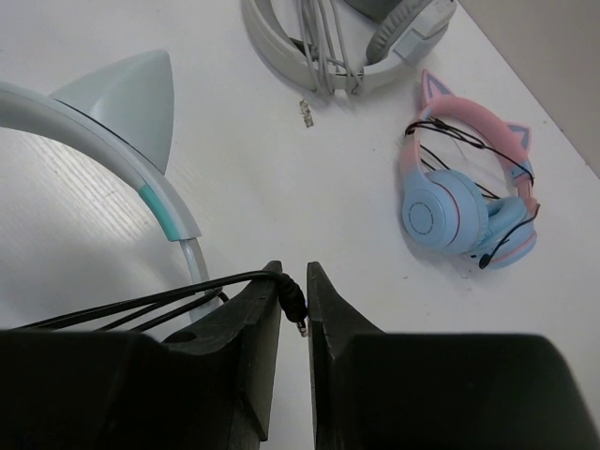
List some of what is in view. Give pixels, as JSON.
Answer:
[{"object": "thin black cable", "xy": [141, 305]}]

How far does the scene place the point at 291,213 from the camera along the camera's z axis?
0.364 meters

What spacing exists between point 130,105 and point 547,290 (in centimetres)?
51.2

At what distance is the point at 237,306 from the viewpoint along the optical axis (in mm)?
95

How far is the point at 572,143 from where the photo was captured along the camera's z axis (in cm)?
53.4

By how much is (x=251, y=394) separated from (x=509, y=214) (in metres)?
0.360

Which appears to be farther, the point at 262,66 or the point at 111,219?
the point at 262,66

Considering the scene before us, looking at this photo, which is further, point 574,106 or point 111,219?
point 574,106

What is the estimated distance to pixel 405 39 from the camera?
0.362 meters

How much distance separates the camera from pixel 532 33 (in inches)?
18.59

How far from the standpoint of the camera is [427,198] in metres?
0.355

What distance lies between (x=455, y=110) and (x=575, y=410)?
465 millimetres

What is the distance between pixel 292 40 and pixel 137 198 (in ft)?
0.714

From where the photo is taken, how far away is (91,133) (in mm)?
124

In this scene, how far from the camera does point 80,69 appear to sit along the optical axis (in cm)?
32.1

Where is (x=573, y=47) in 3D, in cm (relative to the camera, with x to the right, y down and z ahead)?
(33.0, -21.8, 45.3)

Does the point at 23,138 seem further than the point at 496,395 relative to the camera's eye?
Yes

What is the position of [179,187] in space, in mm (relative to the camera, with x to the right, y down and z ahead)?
(-116, -32, 332)
